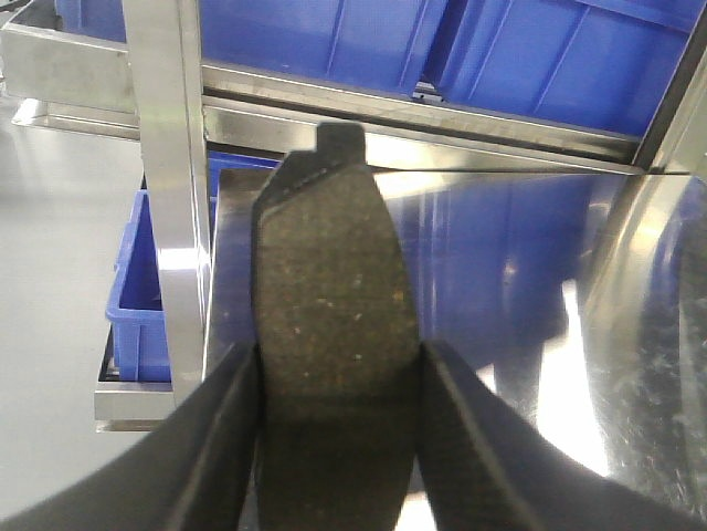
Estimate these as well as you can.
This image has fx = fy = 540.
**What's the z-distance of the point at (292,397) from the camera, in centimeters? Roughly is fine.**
I'd say 11 cm.

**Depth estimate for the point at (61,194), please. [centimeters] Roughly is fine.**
Approximately 206 cm.

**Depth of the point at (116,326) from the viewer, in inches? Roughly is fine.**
34 in, roughly.

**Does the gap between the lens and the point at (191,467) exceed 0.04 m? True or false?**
True

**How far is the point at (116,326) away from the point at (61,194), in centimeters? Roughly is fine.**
Looks like 143 cm.

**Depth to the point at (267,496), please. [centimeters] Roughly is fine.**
Depth: 11 cm.

